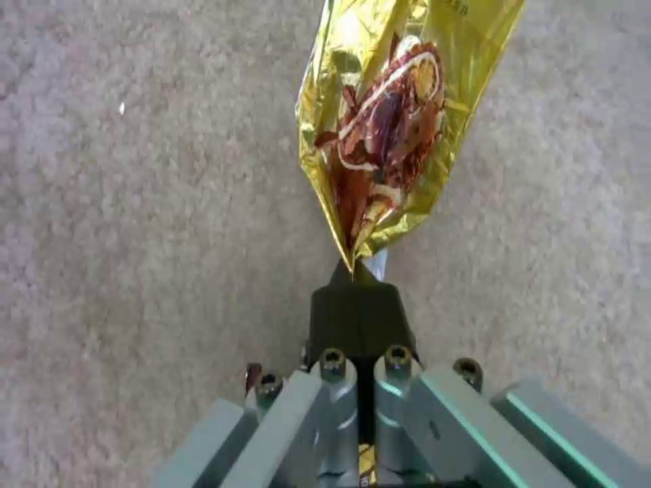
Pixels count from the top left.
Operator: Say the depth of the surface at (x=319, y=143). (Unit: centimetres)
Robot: 13.4 centimetres
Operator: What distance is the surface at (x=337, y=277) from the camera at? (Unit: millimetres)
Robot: 136 millimetres
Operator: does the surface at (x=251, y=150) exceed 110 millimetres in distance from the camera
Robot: yes
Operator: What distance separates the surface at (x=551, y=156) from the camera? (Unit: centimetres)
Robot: 16.7 centimetres
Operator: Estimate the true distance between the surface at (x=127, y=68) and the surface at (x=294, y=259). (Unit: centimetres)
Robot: 10.2 centimetres
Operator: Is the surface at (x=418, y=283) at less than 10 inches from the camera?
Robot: yes
